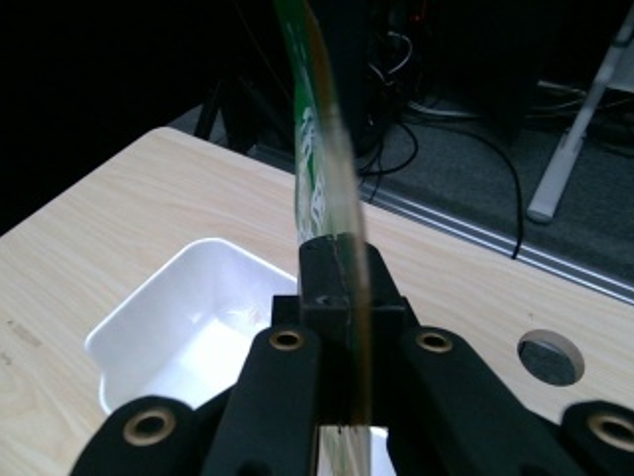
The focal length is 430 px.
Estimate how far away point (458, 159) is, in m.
1.473
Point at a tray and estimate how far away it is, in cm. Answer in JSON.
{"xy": [169, 328], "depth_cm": 35.3}
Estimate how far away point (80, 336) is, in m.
0.399
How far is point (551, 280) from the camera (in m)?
0.393
